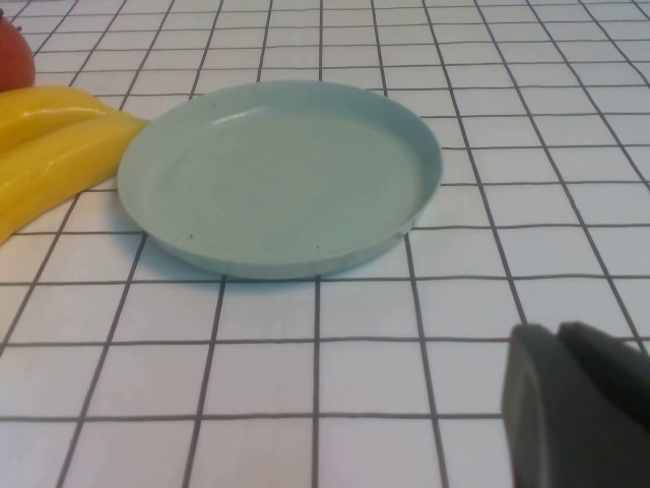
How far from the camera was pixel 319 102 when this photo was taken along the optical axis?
448 millimetres

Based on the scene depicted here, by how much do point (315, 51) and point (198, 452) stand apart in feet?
1.260

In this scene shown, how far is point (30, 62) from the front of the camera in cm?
44.1

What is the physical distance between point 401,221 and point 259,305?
100 mm

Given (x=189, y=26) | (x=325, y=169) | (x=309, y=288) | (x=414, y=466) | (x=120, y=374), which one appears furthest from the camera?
(x=189, y=26)

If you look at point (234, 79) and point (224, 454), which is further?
point (234, 79)

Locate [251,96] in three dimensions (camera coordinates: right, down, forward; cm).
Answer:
(-5.2, -11.6, 44.6)

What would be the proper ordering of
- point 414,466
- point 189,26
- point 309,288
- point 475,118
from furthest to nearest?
point 189,26 > point 475,118 > point 309,288 > point 414,466

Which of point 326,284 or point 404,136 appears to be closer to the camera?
point 326,284

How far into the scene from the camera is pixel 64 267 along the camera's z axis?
33.9cm

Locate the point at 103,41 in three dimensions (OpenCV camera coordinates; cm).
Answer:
(-19.8, -19.5, 56.1)

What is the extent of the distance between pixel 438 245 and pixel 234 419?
0.493 feet

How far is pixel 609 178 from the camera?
387 millimetres

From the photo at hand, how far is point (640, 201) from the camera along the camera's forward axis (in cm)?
36.8

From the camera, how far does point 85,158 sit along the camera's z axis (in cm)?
37.3

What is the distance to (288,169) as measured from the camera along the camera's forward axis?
0.399m

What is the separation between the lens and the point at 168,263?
33.9 cm

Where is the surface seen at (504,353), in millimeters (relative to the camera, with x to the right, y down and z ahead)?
(84, 44, 287)

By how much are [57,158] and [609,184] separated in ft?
1.085

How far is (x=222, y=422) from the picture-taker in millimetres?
263

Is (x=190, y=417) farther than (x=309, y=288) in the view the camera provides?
No

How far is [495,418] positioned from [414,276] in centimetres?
9.1

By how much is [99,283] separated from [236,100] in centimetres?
17.8
